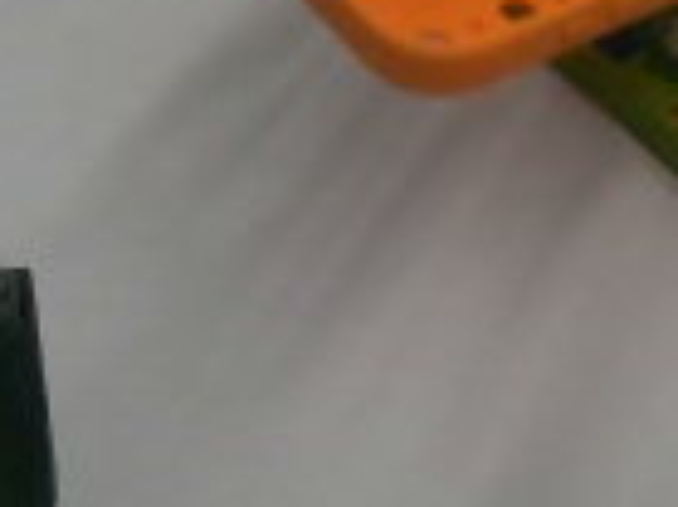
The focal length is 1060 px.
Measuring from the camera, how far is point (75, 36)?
12.55 inches

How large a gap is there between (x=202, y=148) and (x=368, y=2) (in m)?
0.103

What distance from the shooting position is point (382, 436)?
0.772 ft

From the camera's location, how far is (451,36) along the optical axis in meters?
0.192

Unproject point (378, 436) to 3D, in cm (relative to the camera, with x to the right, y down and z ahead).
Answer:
(0.9, 4.0, 23.5)

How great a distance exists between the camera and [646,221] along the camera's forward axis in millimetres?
267

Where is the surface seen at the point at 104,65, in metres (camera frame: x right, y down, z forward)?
(-0.065, -0.054, 0.311)

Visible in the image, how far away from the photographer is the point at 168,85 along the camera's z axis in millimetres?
305

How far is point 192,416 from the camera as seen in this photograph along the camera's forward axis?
0.241 metres

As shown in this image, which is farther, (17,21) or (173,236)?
(17,21)

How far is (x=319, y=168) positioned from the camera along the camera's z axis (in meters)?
0.283

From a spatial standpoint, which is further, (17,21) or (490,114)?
(17,21)

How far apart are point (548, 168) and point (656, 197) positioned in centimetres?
2.9

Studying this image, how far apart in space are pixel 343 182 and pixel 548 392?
8.0 cm

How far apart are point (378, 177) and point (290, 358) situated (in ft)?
0.191

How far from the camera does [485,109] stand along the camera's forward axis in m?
0.293

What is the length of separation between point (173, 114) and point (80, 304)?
2.53 inches

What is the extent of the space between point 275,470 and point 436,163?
0.096 m

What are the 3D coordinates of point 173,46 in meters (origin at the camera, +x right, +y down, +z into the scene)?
(-0.047, -0.060, 0.315)

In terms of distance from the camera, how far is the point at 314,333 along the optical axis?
9.92 inches
